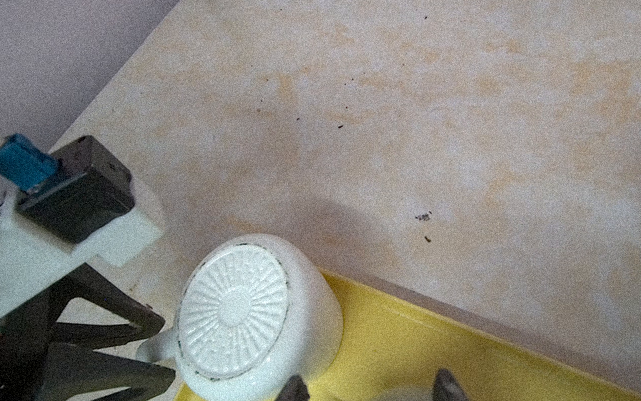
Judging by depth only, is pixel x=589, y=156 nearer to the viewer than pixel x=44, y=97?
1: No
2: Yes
2
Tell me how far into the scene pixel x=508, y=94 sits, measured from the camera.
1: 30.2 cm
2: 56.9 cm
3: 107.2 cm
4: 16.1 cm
1
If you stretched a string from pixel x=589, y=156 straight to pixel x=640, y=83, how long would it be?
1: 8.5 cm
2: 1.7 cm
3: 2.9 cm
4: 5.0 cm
1
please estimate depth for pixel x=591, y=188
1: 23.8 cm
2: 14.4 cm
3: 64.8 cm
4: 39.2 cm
1
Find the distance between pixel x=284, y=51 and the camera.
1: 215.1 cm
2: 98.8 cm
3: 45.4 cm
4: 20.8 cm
3
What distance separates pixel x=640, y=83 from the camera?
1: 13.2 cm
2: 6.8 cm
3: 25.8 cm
3
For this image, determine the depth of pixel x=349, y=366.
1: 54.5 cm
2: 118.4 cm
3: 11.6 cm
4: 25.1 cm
4
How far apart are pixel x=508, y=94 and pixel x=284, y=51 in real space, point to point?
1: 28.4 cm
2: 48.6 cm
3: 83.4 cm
1
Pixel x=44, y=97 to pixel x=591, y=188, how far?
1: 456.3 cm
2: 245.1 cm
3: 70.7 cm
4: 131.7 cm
3
